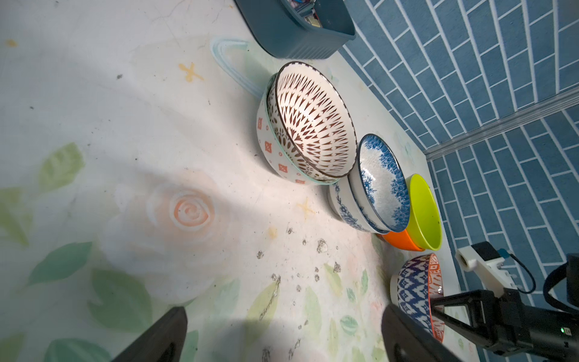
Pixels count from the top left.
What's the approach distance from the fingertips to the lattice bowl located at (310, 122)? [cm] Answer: 20 cm.
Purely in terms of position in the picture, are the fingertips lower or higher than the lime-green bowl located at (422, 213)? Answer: Lower.
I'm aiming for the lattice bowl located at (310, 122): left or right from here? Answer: Right.
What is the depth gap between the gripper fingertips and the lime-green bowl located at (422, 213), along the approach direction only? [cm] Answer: 23 cm.
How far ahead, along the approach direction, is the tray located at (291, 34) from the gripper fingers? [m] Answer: 0.27 m.
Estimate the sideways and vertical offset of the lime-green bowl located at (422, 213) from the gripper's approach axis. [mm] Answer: 240 mm to the right / 98 mm down.
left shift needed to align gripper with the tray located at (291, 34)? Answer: No.
